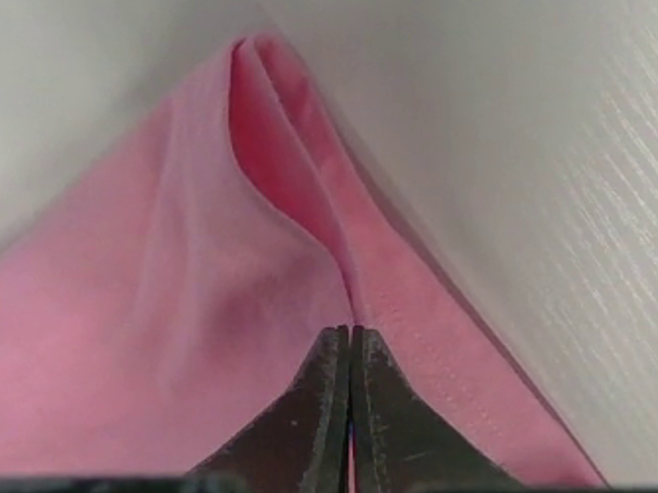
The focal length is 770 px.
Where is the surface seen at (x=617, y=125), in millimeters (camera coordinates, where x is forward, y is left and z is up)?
(168, -64, 27)

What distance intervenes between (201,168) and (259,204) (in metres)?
0.018

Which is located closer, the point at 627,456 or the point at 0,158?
the point at 627,456

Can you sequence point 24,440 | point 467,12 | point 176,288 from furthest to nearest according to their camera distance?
1. point 24,440
2. point 176,288
3. point 467,12

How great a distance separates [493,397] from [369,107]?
77 mm

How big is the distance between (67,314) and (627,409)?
6.13 inches

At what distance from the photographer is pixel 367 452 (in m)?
0.088

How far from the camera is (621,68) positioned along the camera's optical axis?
0.537 ft

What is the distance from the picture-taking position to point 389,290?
18.5 cm

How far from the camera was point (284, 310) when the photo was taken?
0.189m

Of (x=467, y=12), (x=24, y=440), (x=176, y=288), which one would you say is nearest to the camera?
(x=467, y=12)

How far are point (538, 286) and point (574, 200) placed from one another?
24mm

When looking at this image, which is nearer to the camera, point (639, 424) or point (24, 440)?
point (639, 424)

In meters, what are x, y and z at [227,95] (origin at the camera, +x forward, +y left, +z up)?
(0.183, 0.023, 0.035)

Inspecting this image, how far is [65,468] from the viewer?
243mm

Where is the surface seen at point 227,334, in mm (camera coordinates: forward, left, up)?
(198, 25, -22)

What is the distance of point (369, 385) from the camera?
10.9 centimetres

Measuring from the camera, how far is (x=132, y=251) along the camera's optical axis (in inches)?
8.35

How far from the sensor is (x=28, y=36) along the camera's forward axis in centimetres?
21.8

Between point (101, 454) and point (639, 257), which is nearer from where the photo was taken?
point (639, 257)

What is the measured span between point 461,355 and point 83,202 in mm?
111

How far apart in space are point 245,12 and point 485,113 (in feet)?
0.209

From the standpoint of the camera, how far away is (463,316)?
0.624 ft
